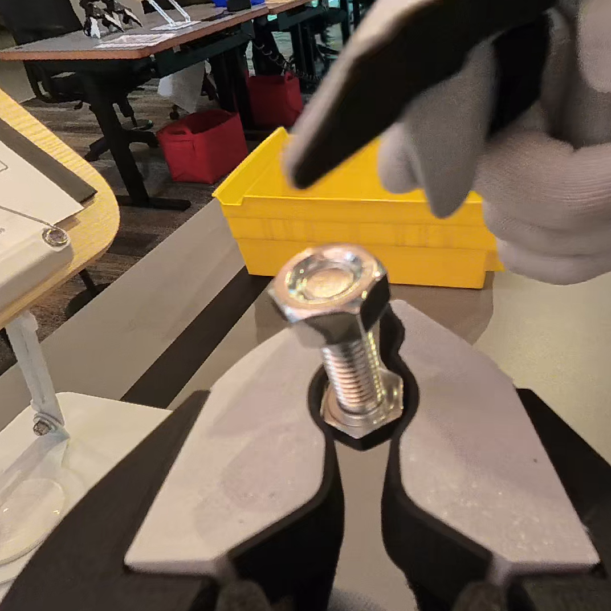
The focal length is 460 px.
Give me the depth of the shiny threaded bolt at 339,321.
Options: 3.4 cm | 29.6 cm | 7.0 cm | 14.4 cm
7.0 cm
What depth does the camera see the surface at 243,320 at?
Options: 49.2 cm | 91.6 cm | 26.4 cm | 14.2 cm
49.2 cm
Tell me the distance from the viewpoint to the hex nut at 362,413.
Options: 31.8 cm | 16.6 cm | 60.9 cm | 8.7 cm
8.7 cm
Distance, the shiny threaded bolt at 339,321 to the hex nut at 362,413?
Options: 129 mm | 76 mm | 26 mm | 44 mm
26 mm
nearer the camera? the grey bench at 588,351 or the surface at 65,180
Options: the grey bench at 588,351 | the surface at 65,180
the surface at 65,180
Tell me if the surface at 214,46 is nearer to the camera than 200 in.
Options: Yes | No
Yes
